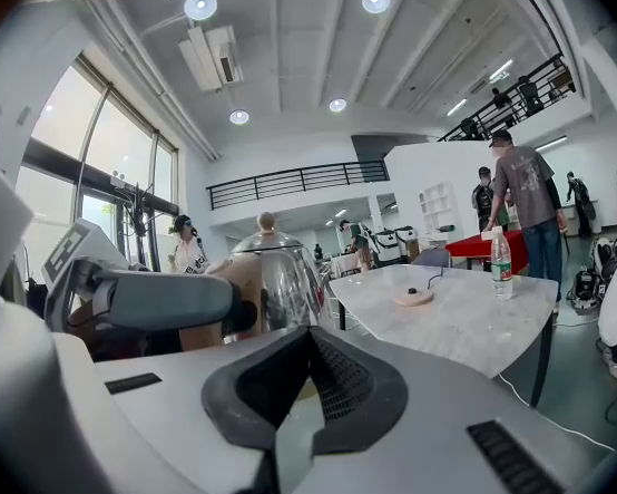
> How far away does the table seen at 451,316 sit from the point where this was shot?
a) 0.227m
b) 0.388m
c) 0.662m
b)
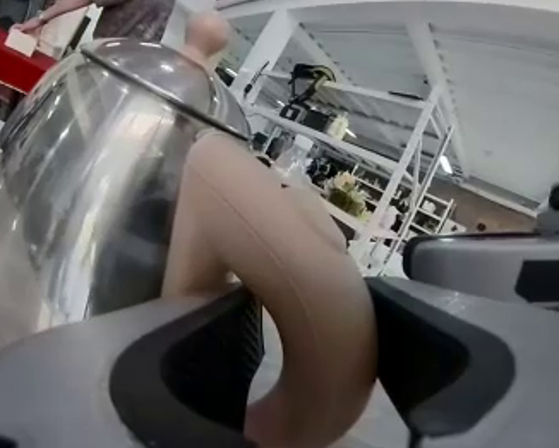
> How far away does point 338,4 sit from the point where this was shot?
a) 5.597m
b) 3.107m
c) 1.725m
c)
